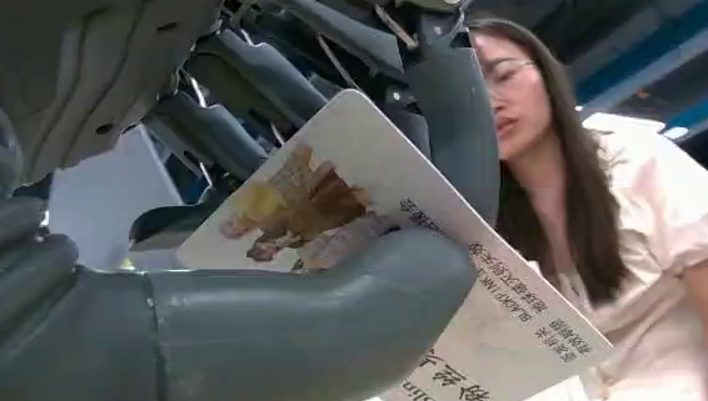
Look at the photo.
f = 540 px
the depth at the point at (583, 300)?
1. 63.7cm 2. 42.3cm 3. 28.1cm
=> 1.
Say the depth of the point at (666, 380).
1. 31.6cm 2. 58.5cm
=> 2.
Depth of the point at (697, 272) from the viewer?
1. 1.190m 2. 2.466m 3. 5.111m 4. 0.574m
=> 4.
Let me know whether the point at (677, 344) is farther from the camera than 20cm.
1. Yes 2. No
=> 1.
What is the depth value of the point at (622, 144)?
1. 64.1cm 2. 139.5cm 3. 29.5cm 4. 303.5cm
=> 1.
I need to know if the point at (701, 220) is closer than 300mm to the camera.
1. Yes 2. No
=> 2.
